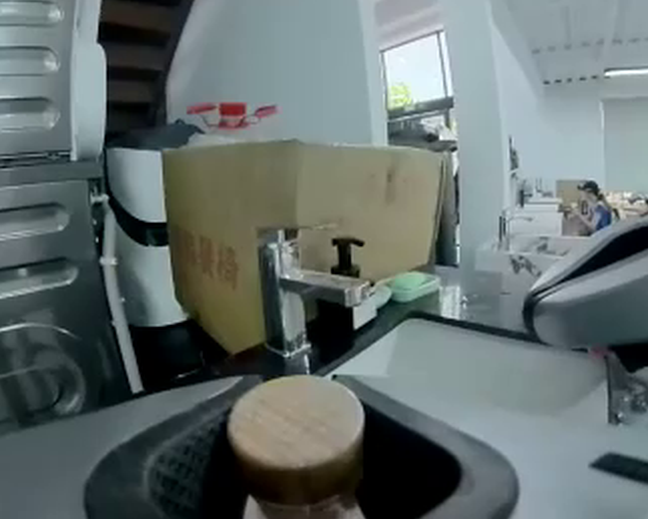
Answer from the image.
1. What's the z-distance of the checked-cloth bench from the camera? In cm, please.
not found
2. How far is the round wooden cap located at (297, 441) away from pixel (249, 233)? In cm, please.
about 44.8 cm
